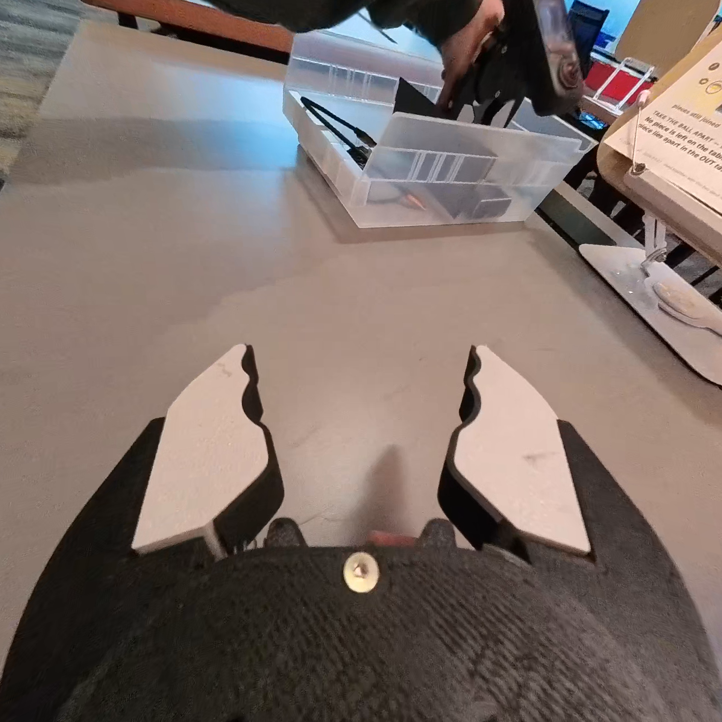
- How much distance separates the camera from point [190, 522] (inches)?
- 2.4 inches.
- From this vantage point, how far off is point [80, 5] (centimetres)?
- 253.1 centimetres.
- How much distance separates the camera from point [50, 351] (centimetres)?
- 16.4 centimetres.
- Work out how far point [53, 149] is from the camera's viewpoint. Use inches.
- 10.3 inches.
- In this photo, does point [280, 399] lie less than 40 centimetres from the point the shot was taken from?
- Yes.
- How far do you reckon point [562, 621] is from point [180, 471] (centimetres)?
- 7.7 centimetres.
